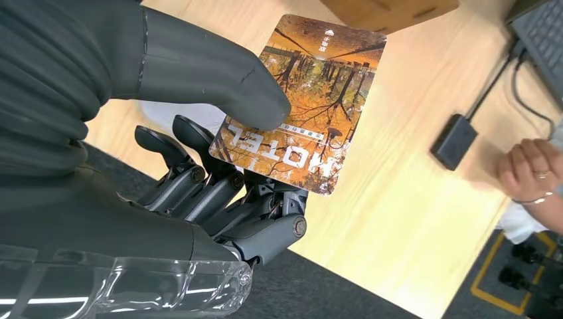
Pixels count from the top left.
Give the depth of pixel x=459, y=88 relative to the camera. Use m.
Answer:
0.41m
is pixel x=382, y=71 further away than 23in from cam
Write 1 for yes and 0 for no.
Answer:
0
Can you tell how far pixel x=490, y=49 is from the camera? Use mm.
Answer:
415mm
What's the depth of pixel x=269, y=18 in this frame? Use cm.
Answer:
31cm
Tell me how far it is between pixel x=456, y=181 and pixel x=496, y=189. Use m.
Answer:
0.10m
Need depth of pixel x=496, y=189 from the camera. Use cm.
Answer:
47cm
